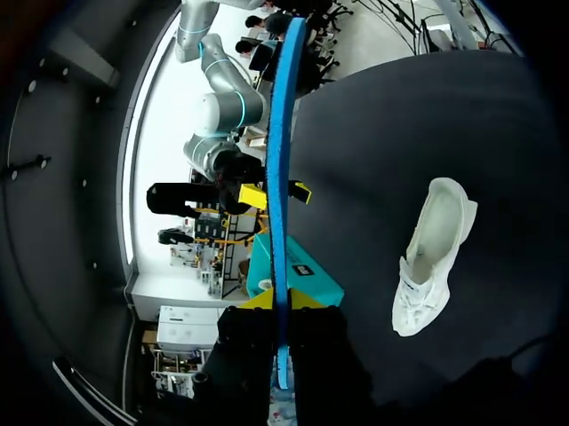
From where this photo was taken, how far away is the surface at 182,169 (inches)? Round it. The surface at 182,169 sits about 107 inches away.
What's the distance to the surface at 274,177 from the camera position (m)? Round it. Close to 0.07 meters.
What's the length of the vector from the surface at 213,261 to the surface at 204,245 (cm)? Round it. Looks like 38 centimeters.
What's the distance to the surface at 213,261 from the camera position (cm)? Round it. About 307 centimeters from the camera.
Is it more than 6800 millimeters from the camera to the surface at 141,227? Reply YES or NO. NO
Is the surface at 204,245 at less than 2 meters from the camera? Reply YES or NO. NO
